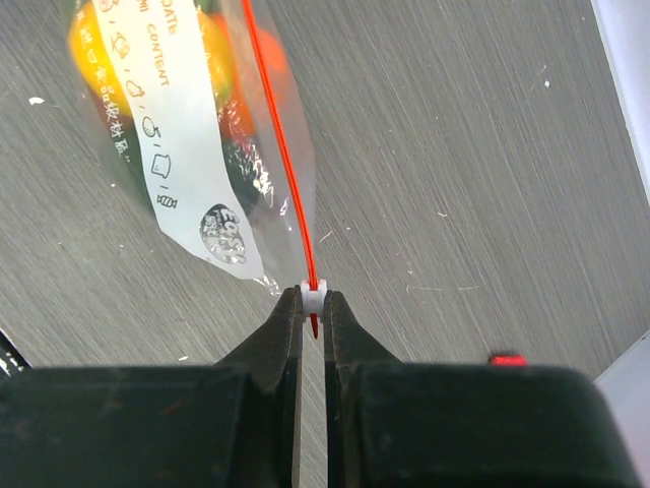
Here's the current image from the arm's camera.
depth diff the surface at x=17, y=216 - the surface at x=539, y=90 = -16 cm
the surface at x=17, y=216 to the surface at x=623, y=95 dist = 68 cm
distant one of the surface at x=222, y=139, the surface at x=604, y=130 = the surface at x=604, y=130
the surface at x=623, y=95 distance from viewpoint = 51 cm
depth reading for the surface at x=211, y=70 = 16 cm
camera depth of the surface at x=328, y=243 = 39 cm
